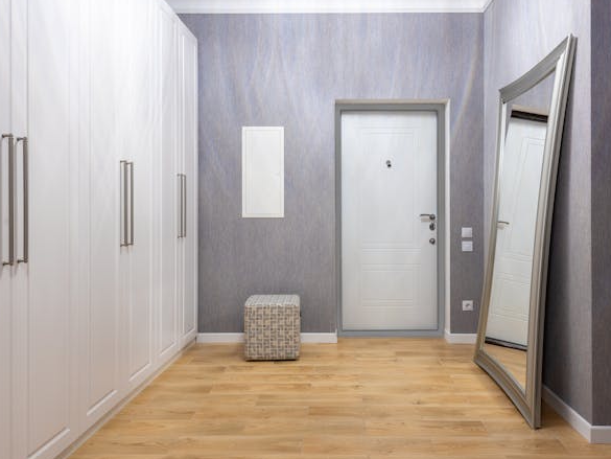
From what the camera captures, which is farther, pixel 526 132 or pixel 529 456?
pixel 526 132

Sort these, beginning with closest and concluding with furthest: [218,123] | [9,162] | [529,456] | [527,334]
[9,162]
[529,456]
[527,334]
[218,123]

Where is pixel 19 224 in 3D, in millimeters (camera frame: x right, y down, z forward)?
(-1015, -19, 2030)

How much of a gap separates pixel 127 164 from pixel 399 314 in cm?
277

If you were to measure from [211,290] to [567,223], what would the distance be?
9.16 feet

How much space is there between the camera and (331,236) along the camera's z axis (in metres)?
4.70

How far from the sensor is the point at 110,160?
9.50 ft

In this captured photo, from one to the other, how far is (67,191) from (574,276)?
240 cm

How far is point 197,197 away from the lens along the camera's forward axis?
4689 mm

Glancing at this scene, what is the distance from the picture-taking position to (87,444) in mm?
2666

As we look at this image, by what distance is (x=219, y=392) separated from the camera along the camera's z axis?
3.47m

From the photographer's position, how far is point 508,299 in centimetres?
344

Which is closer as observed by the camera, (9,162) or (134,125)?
(9,162)

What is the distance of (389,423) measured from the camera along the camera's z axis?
2.96 metres

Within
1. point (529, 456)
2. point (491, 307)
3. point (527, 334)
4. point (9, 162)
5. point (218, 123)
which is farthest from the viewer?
point (218, 123)

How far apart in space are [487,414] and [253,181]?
253 centimetres

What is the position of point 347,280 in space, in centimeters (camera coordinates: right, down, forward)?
(36, 44, 496)

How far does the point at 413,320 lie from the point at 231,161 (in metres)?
2.04

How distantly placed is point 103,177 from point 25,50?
841 mm

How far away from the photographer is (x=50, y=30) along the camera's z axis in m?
2.26

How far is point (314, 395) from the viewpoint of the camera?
3.41 meters

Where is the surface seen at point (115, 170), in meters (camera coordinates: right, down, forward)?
(-0.98, -0.30, 2.96)
